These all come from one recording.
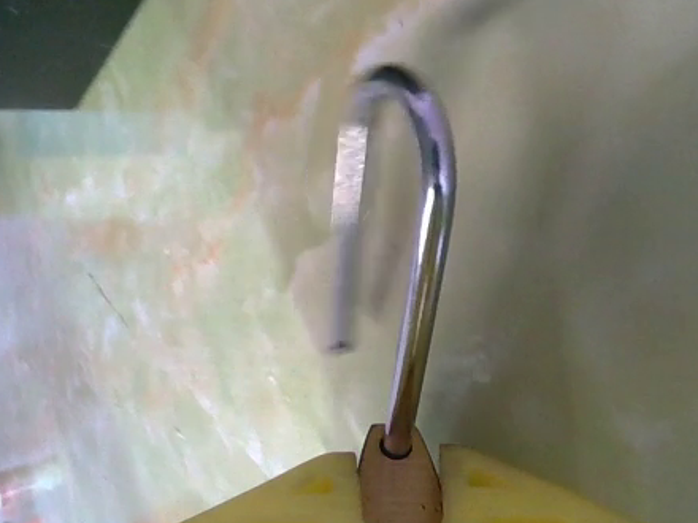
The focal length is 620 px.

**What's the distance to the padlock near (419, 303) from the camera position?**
0.079m

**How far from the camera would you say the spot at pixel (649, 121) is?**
0.068m

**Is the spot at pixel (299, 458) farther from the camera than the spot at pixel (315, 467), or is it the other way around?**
the spot at pixel (299, 458)

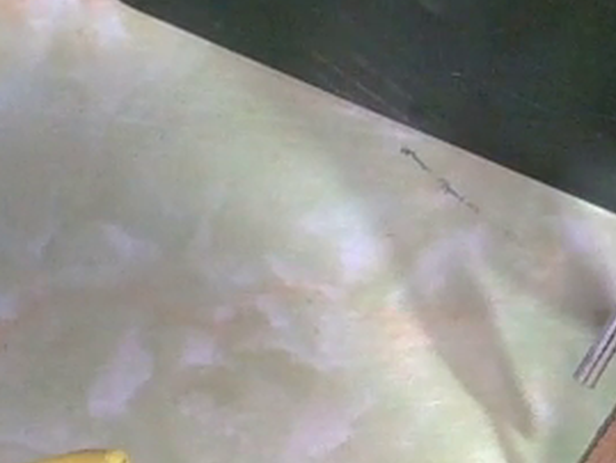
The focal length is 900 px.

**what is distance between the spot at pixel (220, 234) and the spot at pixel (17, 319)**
0.039m

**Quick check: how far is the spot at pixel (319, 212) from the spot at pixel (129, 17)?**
0.053m

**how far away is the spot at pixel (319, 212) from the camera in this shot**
0.184m

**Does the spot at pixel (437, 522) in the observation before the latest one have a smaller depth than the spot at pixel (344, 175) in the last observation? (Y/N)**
Y

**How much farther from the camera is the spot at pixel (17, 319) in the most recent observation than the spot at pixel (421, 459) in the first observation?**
0.075m

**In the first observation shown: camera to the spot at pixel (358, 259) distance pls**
0.112m

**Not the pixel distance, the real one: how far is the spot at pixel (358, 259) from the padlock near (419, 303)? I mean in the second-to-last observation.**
0.034m

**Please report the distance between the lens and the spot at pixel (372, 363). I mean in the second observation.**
0.183m

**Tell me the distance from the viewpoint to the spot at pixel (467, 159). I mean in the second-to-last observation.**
0.089m

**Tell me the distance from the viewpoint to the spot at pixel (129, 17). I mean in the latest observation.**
0.176m

